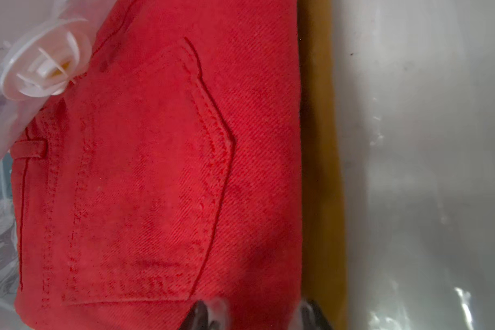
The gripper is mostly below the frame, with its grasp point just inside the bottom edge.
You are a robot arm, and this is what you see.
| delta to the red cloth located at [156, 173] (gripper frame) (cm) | left by 5.0 / up by 1.7 / forward by 6.1 |
